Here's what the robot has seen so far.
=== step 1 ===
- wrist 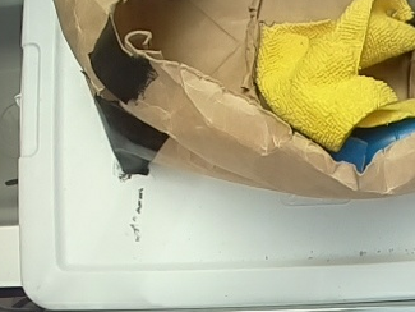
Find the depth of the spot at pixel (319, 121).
about 218 millimetres

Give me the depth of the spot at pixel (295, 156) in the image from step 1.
about 158 millimetres

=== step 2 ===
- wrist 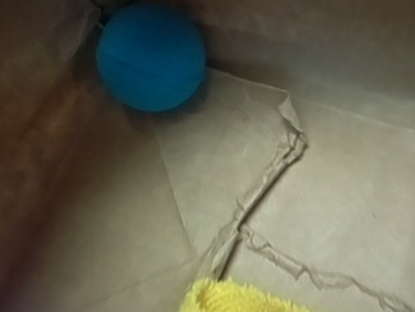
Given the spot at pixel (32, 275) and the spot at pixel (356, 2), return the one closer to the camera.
the spot at pixel (356, 2)

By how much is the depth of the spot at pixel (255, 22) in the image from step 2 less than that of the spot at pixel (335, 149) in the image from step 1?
49 millimetres

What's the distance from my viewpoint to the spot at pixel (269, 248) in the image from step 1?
about 273 millimetres

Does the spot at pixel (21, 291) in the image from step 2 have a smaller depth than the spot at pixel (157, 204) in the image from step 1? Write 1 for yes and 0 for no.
1

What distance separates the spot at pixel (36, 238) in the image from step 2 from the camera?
about 177 millimetres

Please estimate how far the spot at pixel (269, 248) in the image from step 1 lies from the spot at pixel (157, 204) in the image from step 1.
about 81 millimetres

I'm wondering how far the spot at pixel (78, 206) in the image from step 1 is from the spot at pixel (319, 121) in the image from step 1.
about 176 millimetres

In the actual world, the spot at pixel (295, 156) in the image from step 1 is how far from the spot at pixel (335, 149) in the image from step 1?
about 71 millimetres

